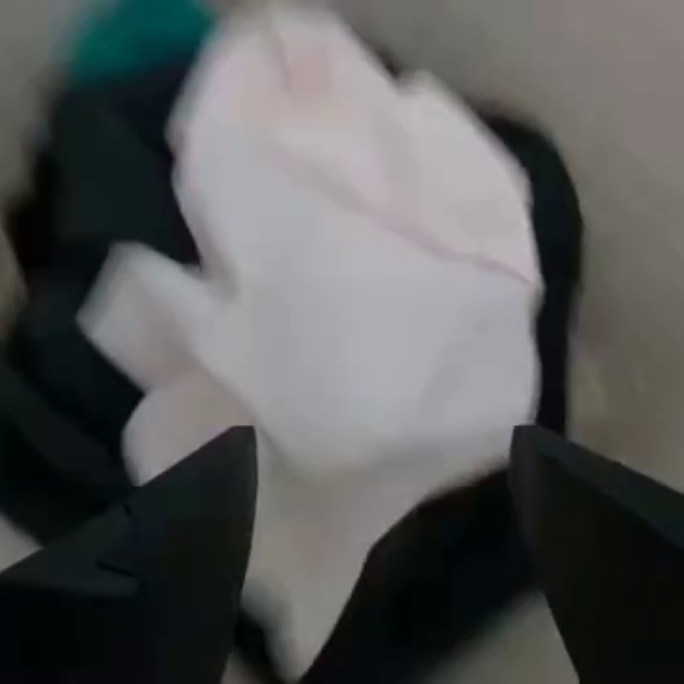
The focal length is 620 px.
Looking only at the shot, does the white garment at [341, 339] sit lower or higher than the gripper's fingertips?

higher

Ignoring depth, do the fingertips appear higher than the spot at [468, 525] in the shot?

yes

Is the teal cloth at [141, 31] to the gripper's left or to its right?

left

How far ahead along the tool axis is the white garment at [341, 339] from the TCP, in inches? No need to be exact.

3

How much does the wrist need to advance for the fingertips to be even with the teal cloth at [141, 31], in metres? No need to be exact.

0.23

